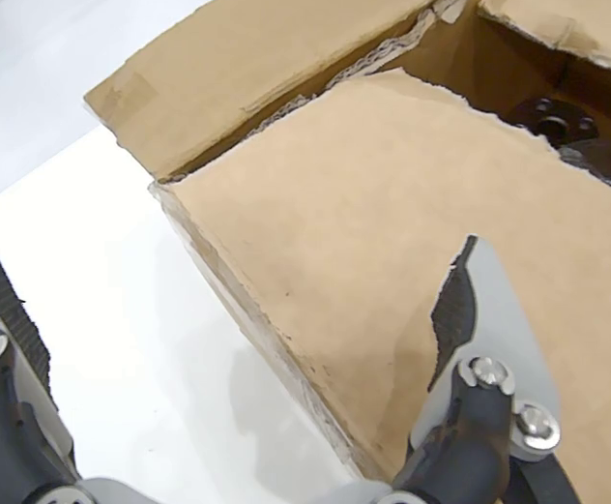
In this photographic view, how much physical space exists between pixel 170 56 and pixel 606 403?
21.4 cm

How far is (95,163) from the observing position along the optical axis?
403 millimetres

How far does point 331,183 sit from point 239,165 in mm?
34

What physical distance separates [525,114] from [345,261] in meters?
0.260

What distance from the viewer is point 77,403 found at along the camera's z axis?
0.979ft

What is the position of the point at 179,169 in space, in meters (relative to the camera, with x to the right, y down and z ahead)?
(-0.050, -0.033, 0.179)

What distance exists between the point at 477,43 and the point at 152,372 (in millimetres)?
279

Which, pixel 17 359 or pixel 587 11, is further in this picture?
pixel 587 11

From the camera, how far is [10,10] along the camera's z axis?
71.78 inches

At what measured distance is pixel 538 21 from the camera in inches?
8.22

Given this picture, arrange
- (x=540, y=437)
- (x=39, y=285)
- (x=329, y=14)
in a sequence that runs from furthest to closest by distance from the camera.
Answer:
(x=39, y=285)
(x=329, y=14)
(x=540, y=437)

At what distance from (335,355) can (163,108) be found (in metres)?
0.133

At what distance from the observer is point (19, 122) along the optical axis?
1.450 metres

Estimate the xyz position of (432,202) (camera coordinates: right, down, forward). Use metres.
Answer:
(0.039, -0.016, 0.152)

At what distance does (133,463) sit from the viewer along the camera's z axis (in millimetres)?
277

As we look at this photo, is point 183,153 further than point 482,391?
Yes

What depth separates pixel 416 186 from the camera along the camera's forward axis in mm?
155

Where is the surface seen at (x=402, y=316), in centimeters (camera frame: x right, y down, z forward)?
(2.7, 1.8, 13.6)

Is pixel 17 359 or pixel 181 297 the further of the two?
pixel 181 297

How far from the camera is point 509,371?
9.2 cm

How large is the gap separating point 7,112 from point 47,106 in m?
0.173

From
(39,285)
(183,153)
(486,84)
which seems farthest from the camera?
(39,285)

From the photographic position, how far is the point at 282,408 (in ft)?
0.941
